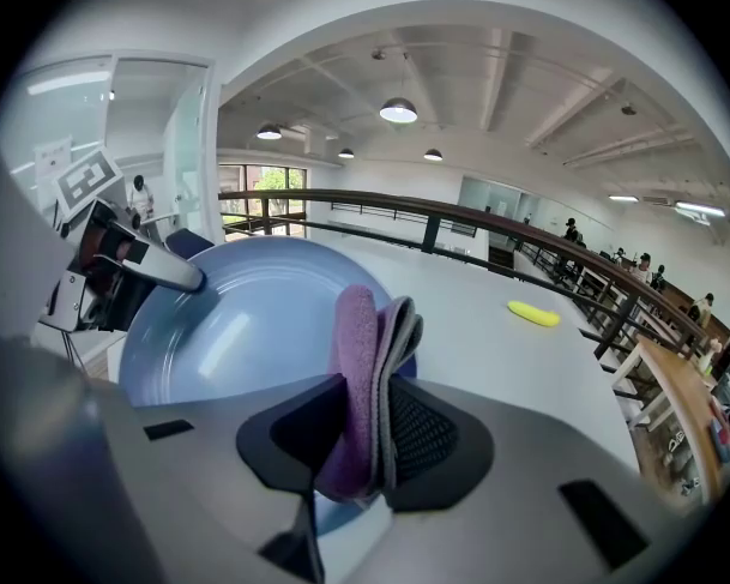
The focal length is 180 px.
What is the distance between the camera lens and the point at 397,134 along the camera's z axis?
4713 mm

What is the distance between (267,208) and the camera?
4.615ft

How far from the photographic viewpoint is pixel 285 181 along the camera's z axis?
549.4cm

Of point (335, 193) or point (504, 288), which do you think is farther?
point (335, 193)

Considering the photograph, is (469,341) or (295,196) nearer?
(469,341)

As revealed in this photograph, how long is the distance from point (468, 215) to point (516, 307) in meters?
0.507

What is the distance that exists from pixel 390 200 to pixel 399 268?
459 mm

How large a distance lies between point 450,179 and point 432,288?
20.891ft

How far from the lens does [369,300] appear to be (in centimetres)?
12.0

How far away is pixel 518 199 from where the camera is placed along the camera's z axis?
443.6 cm

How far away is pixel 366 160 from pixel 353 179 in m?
0.860

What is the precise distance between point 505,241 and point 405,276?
6447mm

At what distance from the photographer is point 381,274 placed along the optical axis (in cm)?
56.7

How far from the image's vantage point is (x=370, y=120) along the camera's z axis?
4.313m

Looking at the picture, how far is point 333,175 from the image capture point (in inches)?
244.35

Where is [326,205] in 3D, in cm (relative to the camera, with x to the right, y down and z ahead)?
(-149.2, -332.0, 649.7)

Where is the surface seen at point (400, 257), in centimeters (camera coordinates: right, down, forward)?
(14.5, -14.1, 71.5)

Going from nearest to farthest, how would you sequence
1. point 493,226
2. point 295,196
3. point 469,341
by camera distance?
1. point 469,341
2. point 493,226
3. point 295,196

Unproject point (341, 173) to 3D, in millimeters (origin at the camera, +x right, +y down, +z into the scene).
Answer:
(-933, -4495, 6091)

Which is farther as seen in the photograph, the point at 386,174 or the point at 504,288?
the point at 386,174

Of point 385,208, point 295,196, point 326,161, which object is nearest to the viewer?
point 385,208

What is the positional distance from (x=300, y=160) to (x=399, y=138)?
329.2 cm

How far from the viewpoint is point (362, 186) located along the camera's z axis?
6.128 m
